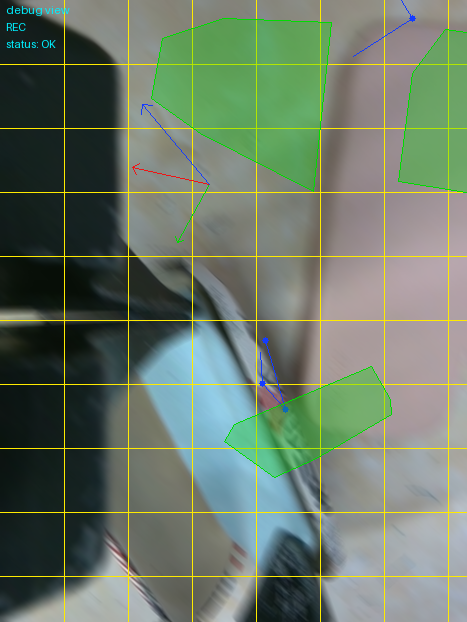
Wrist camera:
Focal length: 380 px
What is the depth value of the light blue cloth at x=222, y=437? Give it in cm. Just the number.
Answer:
17.8
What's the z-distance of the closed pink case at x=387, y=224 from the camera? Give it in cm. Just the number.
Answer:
14.8
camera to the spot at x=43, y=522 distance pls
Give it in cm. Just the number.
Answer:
3.1
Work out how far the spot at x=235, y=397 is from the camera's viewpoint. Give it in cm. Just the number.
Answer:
16.0
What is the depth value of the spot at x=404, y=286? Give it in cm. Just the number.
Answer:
15.4
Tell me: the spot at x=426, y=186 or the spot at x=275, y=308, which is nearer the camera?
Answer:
spot at x=426, y=186
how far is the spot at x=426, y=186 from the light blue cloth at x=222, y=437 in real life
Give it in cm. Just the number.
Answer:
13.7
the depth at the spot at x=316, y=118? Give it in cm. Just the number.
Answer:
16.6
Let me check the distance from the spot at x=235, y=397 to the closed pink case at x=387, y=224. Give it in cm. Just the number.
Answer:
9.2
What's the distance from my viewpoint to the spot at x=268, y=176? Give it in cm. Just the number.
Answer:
17.2
